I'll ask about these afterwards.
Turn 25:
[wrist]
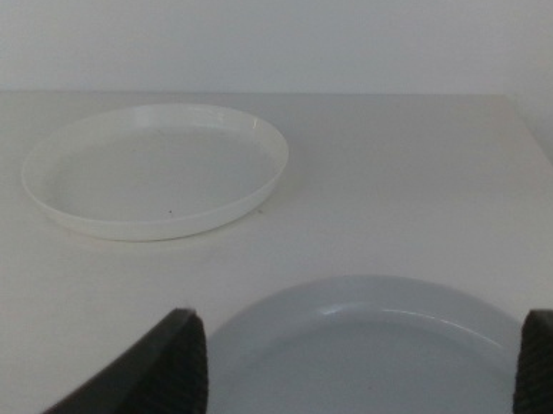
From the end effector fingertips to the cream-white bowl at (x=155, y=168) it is 405mm.
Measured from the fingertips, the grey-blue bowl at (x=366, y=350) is 224mm away.
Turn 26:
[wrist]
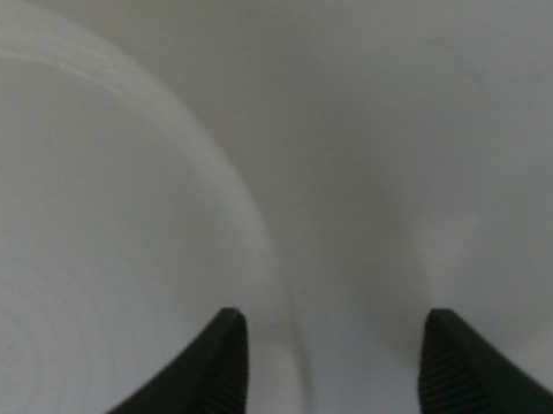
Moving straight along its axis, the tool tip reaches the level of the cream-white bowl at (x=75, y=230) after 30mm.
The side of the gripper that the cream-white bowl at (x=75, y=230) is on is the left.
